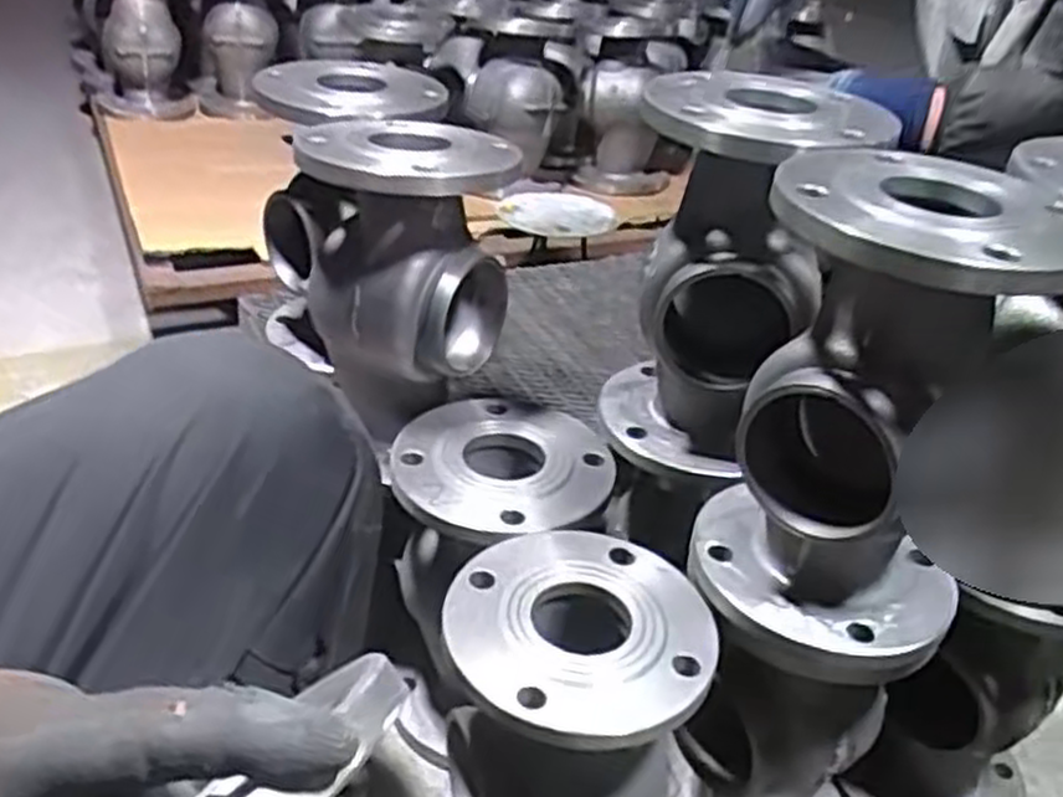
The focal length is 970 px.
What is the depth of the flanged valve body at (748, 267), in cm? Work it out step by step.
Endpoints: (809, 83), (633, 454)
Actual span ≈ 31.2 cm
Span in the image = sqrt((809 - 633)^2 + (454 - 83)^2) = 411 px
Distance = focal length * actual span / span in the image = 970 * 31.2 / 411 = 73.6 cm
